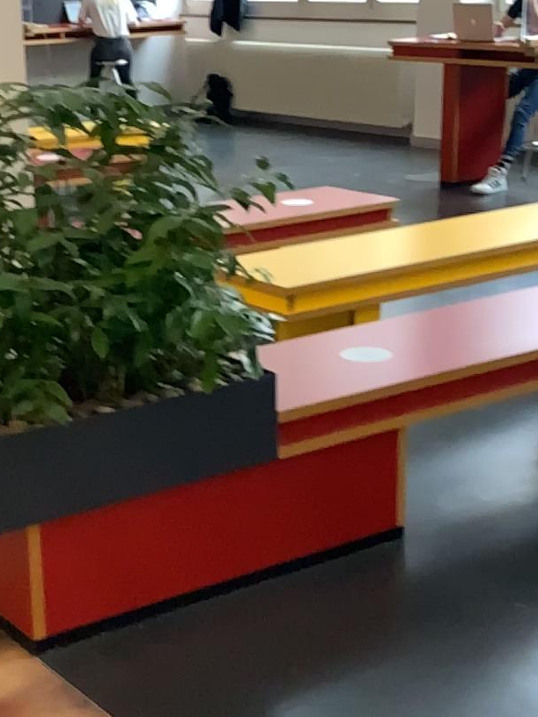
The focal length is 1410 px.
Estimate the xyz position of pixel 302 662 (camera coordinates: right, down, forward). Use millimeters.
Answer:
(72, 665, 3089)

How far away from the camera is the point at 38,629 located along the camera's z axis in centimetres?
317

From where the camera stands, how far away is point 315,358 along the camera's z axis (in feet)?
12.1

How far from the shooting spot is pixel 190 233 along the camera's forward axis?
122 inches

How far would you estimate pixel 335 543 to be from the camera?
3.65 meters

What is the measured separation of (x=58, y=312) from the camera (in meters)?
2.97

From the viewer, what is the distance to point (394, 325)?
13.3 feet

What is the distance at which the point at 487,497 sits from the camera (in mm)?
3981

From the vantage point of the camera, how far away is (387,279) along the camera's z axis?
460cm

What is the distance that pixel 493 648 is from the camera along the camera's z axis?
10.4 feet
